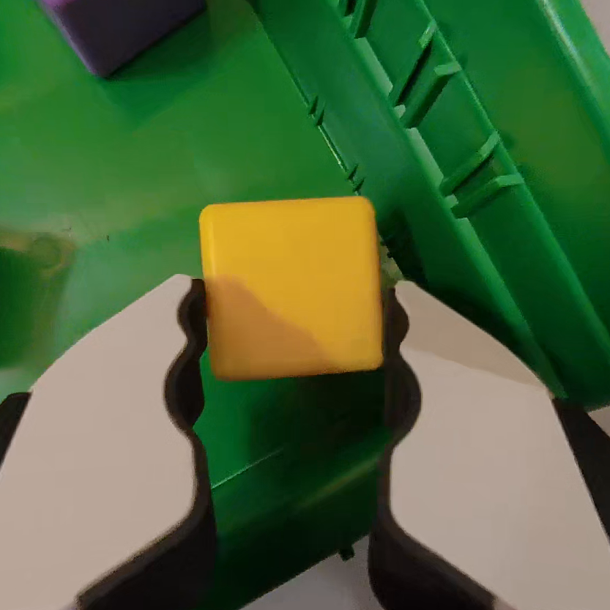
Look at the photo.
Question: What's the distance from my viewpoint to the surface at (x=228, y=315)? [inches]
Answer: 5.3 inches

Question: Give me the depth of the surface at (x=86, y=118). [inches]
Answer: 7.1 inches

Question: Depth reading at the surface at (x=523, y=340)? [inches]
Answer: 5.3 inches

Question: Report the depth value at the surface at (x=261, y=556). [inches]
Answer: 5.1 inches

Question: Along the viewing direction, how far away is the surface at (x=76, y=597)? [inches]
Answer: 2.5 inches

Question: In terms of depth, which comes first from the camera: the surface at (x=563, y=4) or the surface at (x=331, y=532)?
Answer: the surface at (x=563, y=4)

